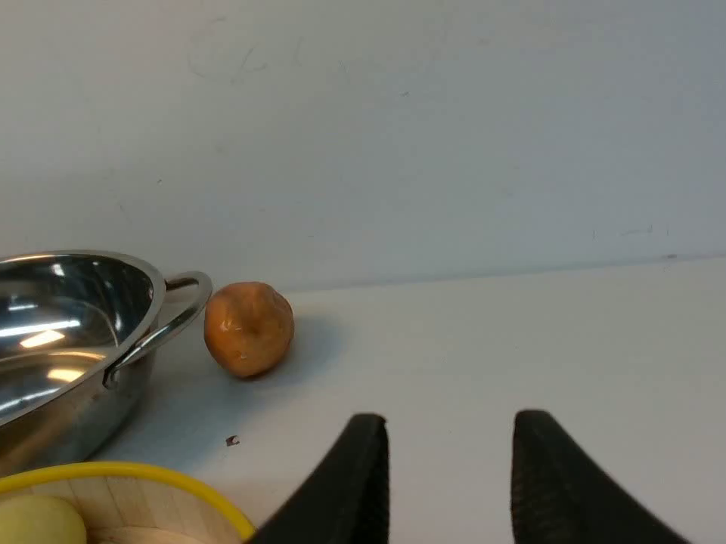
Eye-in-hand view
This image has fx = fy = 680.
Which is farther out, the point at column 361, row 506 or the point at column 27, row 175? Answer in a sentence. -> It would be the point at column 27, row 175.
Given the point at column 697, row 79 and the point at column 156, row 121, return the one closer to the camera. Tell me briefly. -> Closer: the point at column 697, row 79
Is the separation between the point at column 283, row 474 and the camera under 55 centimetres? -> Yes
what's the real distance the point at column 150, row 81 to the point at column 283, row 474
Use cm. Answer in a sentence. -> It comes to 33.2 centimetres.
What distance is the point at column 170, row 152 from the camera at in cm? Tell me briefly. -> About 58.6 centimetres from the camera.
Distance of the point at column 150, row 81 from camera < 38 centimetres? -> No
